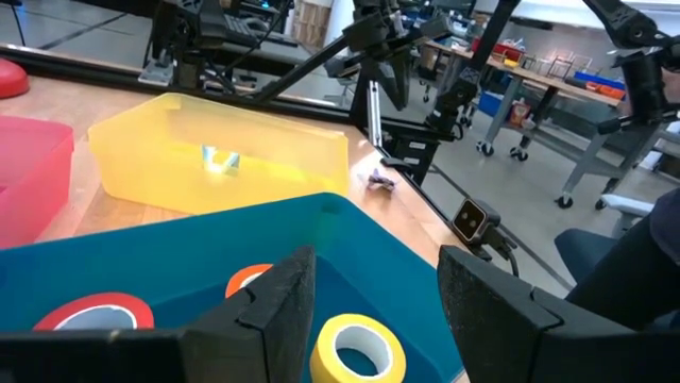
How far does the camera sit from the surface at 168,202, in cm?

Looks like 35.2 centimetres.

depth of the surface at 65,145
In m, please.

Approximately 0.301 metres.

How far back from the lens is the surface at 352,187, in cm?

The surface at 352,187 sits about 51.2 centimetres away.

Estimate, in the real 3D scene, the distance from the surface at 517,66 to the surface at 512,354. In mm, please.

Estimated: 4415 millimetres.

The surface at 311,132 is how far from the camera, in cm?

Around 49.8 centimetres.

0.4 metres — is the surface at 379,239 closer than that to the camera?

Yep

